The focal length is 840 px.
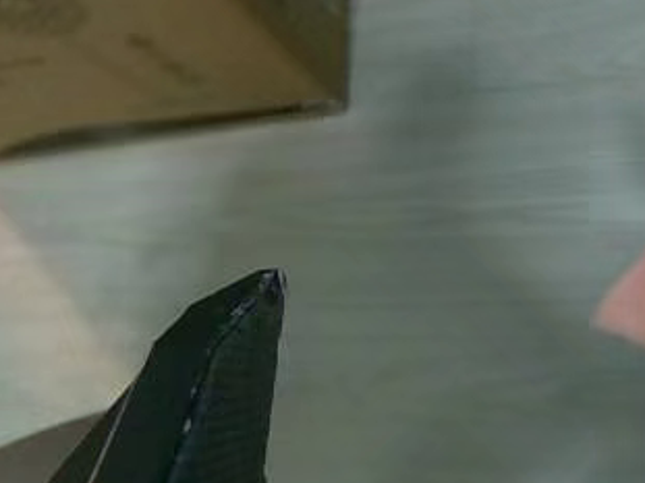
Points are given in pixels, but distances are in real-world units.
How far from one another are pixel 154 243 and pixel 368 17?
0.991ft

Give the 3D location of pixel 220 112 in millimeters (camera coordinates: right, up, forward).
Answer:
(-98, 127, 847)

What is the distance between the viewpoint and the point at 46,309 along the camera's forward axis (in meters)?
0.877

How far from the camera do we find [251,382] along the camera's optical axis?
98 millimetres

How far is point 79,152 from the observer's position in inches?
35.47

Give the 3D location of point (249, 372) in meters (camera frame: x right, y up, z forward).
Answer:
(-0.008, -0.014, 0.098)

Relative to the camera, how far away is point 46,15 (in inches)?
24.89

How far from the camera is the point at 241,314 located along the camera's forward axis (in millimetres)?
99

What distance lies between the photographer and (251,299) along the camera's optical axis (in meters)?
0.103

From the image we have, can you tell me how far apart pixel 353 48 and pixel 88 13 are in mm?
274

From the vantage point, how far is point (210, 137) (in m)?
0.857

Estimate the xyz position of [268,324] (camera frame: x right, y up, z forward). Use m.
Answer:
(-0.006, -0.010, 0.107)

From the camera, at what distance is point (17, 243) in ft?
2.961

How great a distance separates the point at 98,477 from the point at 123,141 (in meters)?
0.837

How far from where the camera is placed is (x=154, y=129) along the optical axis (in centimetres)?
87.0
